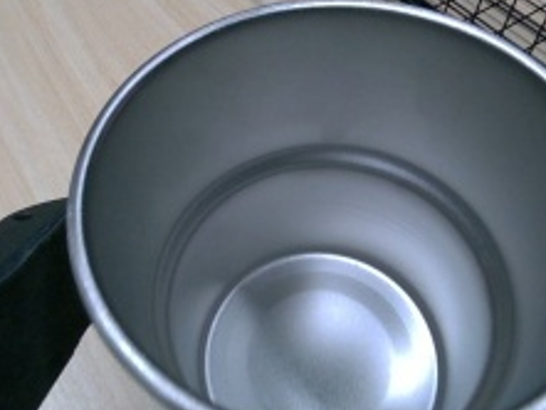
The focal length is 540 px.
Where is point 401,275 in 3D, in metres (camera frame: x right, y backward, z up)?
(0.029, -0.122, -0.016)

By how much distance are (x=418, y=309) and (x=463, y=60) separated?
5.8cm

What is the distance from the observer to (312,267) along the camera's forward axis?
0.130 metres

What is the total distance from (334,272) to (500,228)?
45 mm

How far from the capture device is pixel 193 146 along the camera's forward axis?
0.095 m

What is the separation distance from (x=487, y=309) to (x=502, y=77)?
0.042 meters

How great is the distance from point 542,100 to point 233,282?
7.7 cm

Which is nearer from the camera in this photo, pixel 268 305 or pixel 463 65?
pixel 463 65

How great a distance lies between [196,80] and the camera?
0.088 m

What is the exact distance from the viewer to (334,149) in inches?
4.29

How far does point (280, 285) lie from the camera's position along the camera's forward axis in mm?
129

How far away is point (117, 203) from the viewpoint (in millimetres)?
81

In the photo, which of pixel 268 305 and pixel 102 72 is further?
pixel 102 72

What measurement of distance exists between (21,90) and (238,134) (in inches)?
5.65

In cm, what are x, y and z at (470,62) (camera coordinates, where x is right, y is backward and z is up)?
(3.2, -8.5, 2.3)

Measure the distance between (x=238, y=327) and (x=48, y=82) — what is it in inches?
5.45

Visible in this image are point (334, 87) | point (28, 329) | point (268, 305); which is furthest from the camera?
point (268, 305)

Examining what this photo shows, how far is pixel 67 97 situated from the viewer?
204mm

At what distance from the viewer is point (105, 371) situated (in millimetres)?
146

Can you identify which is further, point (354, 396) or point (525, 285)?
point (354, 396)

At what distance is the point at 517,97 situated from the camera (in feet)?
0.268

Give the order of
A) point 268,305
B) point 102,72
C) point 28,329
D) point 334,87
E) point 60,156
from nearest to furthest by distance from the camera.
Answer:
point 28,329 → point 334,87 → point 268,305 → point 60,156 → point 102,72

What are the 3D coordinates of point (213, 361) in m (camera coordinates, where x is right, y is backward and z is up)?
(-0.013, -0.120, -0.034)
